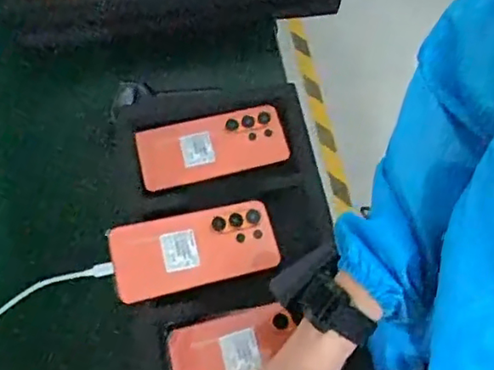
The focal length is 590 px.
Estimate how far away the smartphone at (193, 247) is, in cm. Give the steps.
Edge pixels: (113, 269), (273, 229)
True size across the view: about 17.5 cm
Size in pixels = sqrt((273 - 113)^2 + (269 - 229)^2) = 165 px
Distance from the camera = focal length * true size / size in pixels = 590 * 17.5 / 165 = 62.6 cm
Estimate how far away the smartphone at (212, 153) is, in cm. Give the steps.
Edge pixels: (138, 163), (284, 131)
True size across the view: about 17.6 cm
Size in pixels = sqrt((284 - 138)^2 + (163 - 131)^2) = 149 px
Distance from the camera = focal length * true size / size in pixels = 590 * 17.6 / 149 = 69.7 cm
